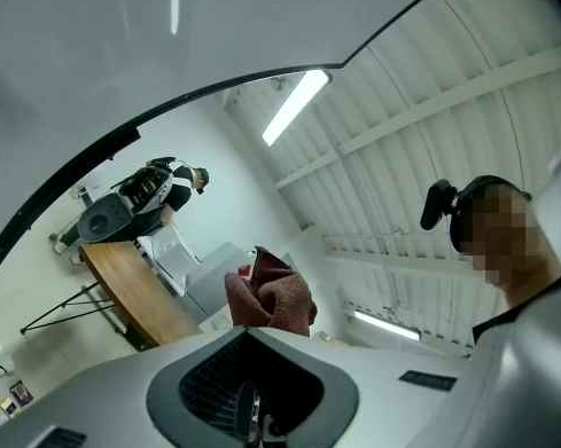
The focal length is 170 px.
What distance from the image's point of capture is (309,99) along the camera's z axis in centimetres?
129.8

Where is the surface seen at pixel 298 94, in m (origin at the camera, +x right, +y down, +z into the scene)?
(0.191, -1.102, 1.322)

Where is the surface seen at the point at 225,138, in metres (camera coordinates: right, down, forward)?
(-0.820, -1.373, 2.496)

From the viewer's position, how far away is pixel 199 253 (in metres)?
2.213

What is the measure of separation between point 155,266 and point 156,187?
610 mm

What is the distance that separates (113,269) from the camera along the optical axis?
500 millimetres

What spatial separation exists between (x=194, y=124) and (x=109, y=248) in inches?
95.86

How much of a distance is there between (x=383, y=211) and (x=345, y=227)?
2.287ft

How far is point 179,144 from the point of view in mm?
2155

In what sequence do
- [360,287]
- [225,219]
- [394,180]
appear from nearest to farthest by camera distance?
[394,180]
[225,219]
[360,287]

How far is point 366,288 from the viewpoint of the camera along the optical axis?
2865 mm

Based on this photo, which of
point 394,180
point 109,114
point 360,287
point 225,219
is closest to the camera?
point 109,114

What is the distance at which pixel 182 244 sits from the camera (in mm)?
1167

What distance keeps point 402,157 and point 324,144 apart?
864 mm

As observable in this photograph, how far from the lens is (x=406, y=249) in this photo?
1879 mm

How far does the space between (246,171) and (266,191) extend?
46.0 centimetres

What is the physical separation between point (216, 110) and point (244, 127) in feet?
1.816

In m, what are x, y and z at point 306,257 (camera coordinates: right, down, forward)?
(0.453, 0.556, 2.910)

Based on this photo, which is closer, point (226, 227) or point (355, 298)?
point (226, 227)

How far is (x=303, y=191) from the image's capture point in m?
2.775

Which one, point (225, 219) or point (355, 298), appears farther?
point (355, 298)

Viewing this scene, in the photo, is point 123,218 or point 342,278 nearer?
point 123,218

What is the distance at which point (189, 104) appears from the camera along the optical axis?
2.248 meters
